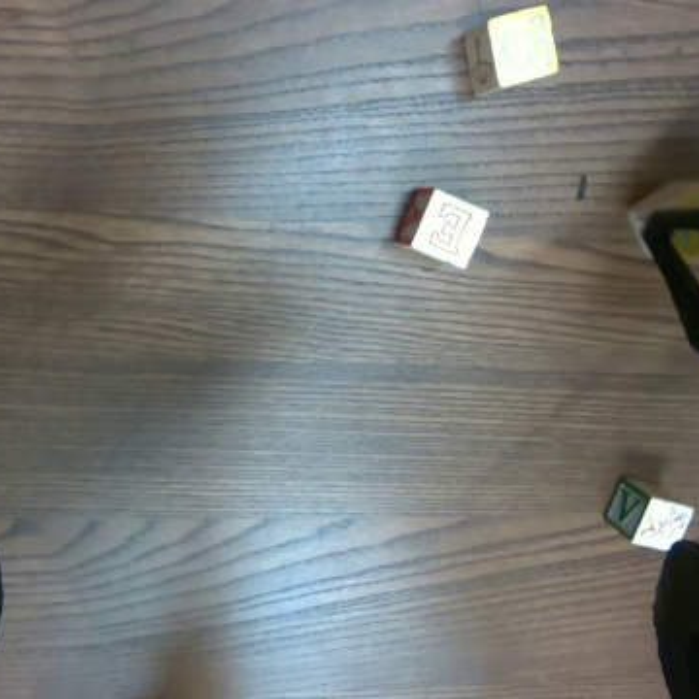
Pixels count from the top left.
The forward offset of the small yellow-and-cream wooden letter cube at (513, 51) from the gripper's fingertips along the gripper's pointing direction is 245 mm.
Depth aside, aligning with the small yellow-and-cream wooden letter cube at (513, 51) needs a move of 88 mm right and 69 mm up.
